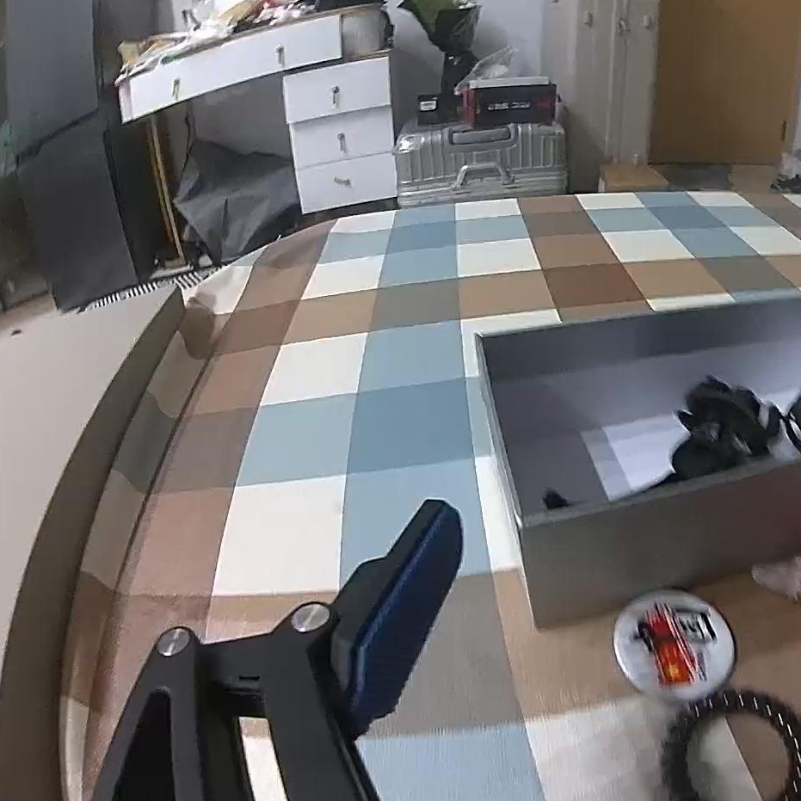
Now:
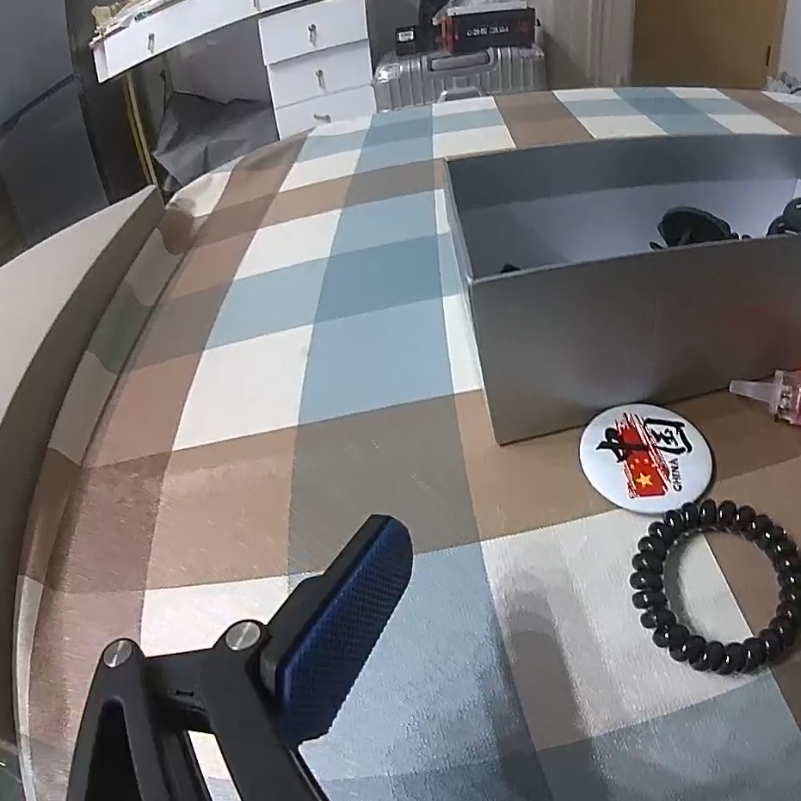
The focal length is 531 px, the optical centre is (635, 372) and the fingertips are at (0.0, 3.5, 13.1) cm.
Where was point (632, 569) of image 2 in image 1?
[661, 752]
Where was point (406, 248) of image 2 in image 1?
[434, 391]
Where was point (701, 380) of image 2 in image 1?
[726, 568]
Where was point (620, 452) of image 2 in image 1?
[651, 644]
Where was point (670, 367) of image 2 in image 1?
[698, 562]
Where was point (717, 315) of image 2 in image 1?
[744, 520]
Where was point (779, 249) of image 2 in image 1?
out of view
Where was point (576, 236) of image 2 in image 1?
[607, 404]
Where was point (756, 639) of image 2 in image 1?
out of view
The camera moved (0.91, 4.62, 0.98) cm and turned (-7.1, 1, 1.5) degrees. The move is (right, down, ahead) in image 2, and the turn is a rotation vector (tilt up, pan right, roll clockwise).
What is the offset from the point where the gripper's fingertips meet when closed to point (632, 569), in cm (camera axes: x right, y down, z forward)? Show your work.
Same point in image 1: (661, 752)
Lens distortion: too large to triangulate
Estimated depth: about 14.2 cm
Right of the camera: about -0.1 cm
Down from the camera: about 5.5 cm
From the fingertips = (right, down, depth) - fingertips = (-0.1, 5.5, 14.2) - (0.0, 3.5, 13.1) = (-0.1, 2.0, 1.1) cm
Between the fingers? no
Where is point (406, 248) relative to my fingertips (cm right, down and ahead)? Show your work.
Same point in image 1: (434, 391)
Lens distortion: too large to triangulate
Estimated depth: about 25.8 cm
Right of the camera: about -12.1 cm
Down from the camera: about -6.6 cm
From the fingertips = (right, down, depth) - fingertips = (-12.1, -6.6, 25.8) - (0.0, 3.5, 13.1) = (-12.1, -10.1, 12.7) cm
Between the fingers? no
